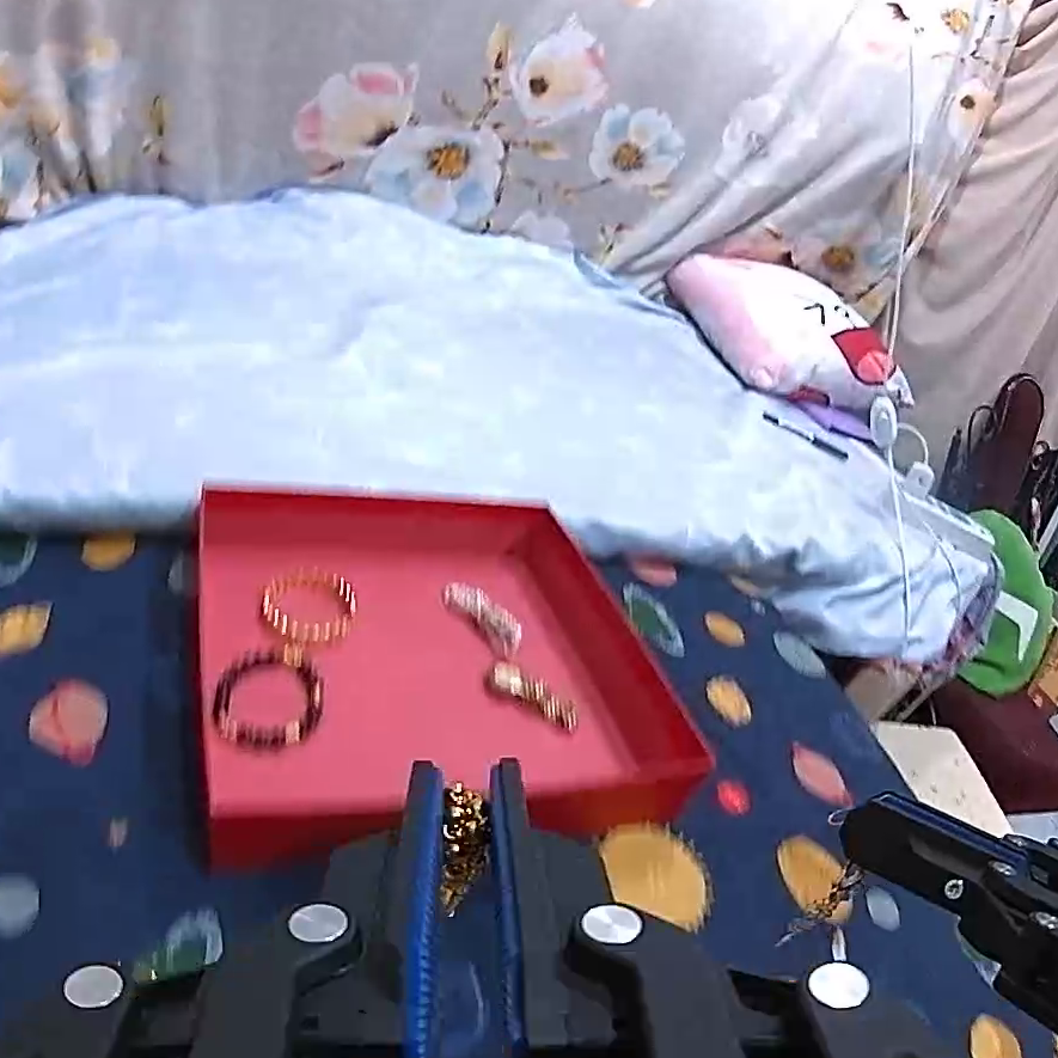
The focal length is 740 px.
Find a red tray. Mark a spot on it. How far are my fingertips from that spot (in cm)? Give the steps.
Where the fingertips would meet: at (463, 781), depth ~ 13.1 cm
Red tray: at (407, 696), depth ~ 40.0 cm
Ahead = object depth - fingertip depth = 40.0 - 13.1 = 26.9 cm
Right of the fingertips ~ -3.1 cm
Down from the fingertips ~ 2.4 cm
Straight-line distance = sqrt(ahead**2 + right**2 + down**2) = sqrt(26.9**2 + (-3.1)**2 + 2.4**2) = 27.2 cm
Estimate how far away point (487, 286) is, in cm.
101.9
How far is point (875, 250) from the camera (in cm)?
114.1
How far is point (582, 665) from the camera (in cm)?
45.6
